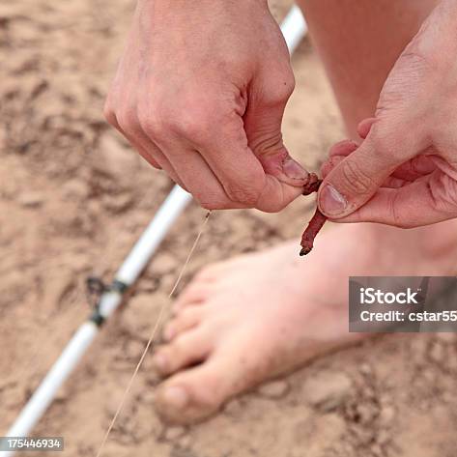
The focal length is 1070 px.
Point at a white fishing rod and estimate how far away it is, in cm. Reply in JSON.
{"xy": [124, 281], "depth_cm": 85.4}
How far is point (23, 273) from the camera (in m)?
0.870
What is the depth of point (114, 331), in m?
0.853
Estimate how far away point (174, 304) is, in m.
0.875
